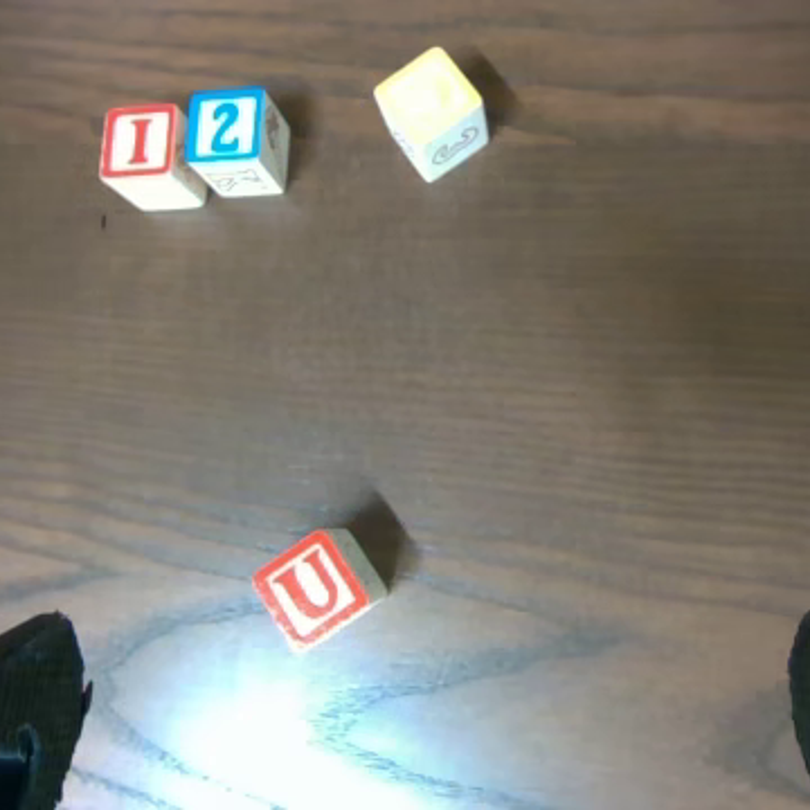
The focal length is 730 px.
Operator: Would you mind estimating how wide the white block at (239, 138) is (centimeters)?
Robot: 3.9 centimeters.
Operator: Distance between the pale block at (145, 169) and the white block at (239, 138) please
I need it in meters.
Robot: 0.039 meters.
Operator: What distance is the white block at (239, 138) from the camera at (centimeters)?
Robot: 27.0 centimeters.
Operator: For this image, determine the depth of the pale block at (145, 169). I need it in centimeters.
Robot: 27.5 centimeters.
